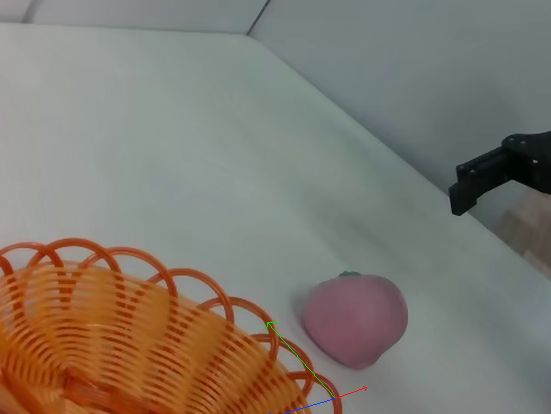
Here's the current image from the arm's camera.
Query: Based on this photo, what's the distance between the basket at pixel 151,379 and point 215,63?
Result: About 488 millimeters.
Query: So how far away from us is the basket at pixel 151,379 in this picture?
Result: About 315 millimeters.
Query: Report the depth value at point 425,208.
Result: About 761 millimeters.
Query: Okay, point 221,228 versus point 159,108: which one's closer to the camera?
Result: Point 221,228.
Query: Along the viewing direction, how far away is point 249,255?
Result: About 476 millimeters.
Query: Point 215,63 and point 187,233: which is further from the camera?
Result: Point 215,63.
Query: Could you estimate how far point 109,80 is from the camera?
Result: About 568 millimeters.
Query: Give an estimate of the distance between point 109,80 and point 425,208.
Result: About 358 millimeters.
